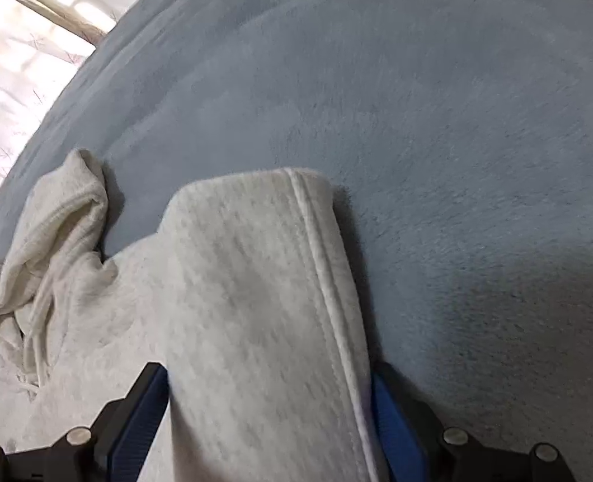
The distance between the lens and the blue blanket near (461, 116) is 123 millimeters.
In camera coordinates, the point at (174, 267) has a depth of 114 millimeters.
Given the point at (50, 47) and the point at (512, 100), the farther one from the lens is the point at (50, 47).
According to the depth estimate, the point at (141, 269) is 189 millimeters from the camera.
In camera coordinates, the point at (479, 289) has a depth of 96 millimeters.
